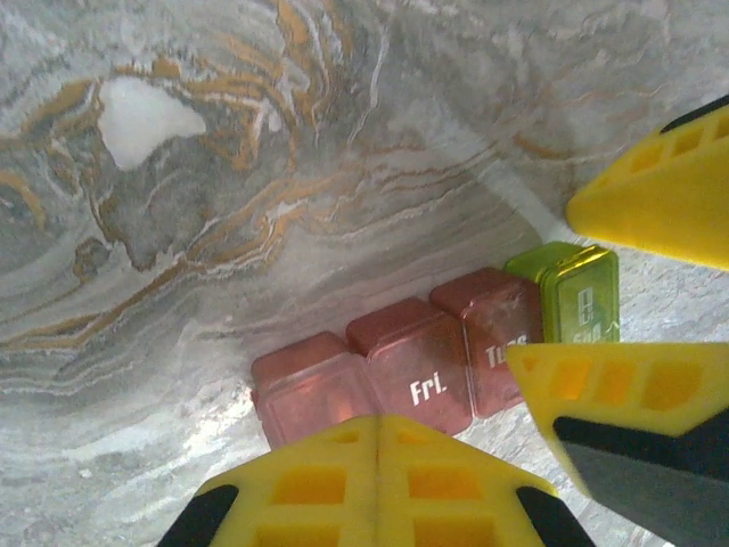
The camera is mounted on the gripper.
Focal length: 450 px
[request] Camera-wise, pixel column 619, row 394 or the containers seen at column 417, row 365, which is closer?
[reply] pixel column 619, row 394
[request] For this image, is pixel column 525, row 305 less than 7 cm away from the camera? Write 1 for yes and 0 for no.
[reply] 0
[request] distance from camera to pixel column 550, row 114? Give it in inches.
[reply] 6 in
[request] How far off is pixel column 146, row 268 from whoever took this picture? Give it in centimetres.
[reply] 11 cm
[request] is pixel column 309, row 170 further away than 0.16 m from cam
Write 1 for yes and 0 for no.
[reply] 0
